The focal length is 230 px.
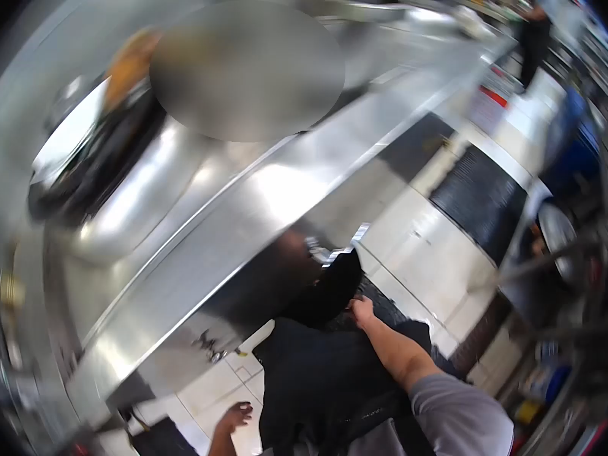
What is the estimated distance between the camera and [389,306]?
0.879 metres

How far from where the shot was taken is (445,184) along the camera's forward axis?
1089mm

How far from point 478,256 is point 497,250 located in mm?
138

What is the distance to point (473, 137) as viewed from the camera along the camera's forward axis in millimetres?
1172

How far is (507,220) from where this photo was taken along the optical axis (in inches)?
34.37

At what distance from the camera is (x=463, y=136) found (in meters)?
1.168

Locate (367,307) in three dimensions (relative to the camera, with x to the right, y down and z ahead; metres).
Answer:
(0.186, 0.232, 0.642)

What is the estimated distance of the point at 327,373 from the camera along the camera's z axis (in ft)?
1.852

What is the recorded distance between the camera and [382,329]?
520 mm

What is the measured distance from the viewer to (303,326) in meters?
0.613

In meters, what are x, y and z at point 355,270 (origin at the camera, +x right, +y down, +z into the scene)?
(0.174, 0.144, 0.764)

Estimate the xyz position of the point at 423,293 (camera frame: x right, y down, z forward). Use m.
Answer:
(0.501, 0.276, 0.866)

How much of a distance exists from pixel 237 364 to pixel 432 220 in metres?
1.118

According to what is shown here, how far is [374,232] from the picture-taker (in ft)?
3.216
